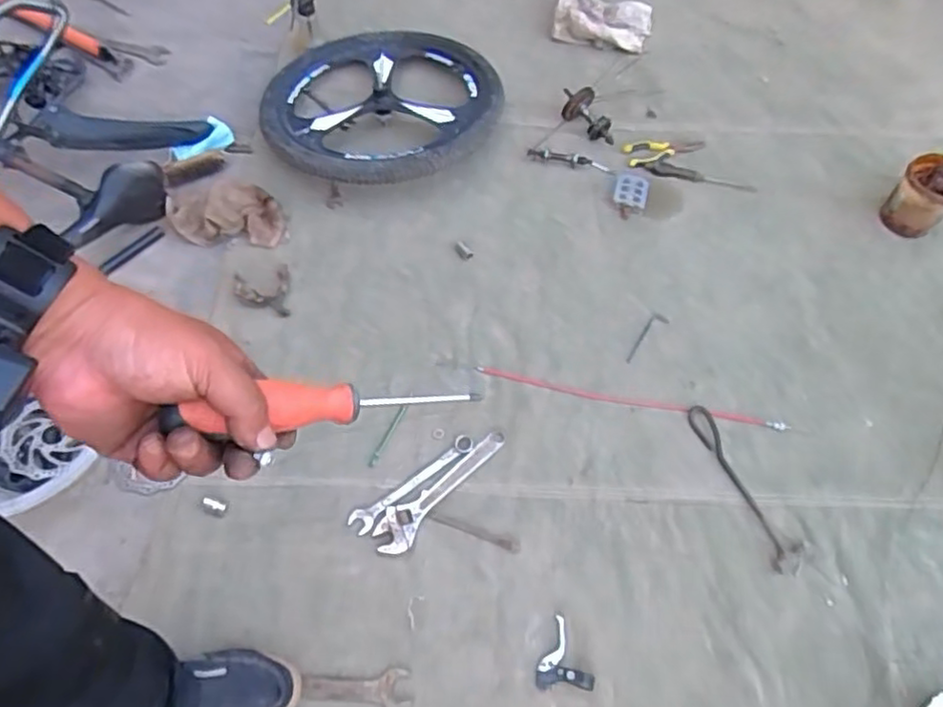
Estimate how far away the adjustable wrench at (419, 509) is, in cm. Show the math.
Edge pixels: (492, 432), (382, 554)
Actual size across the line of sight: about 28.0 cm
Apparent size = sqrt((492 - 382)^2 + (554 - 432)^2) = 164 px
Focal length: about 660 px
Distance from the camera = focal length * actual size / apparent size = 660 * 28.0 / 164 = 112.7 cm
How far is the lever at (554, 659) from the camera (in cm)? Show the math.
Edge pixels: (556, 613), (556, 683)
Actual size across the line of sight: about 10.6 cm
Apparent size = 683 - 613 = 70 px
Distance from the camera = focal length * actual size / apparent size = 660 * 10.6 / 70 = 99.9 cm
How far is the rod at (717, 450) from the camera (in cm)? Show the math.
Edge pixels: (692, 405), (782, 571)
Actual size across the line of sight: about 32.5 cm
Apparent size = sqrt((782 - 692)^2 + (571 - 405)^2) = 189 px
Distance from the camera = focal length * actual size / apparent size = 660 * 32.5 / 189 = 113.5 cm
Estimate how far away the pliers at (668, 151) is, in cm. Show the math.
Edge pixels: (627, 163), (705, 143)
Actual size across the line of sight: about 17.8 cm
Apparent size = sqrt((705 - 627)^2 + (163 - 143)^2) = 81 px
Distance from the camera = focal length * actual size / apparent size = 660 * 17.8 / 81 = 145.0 cm
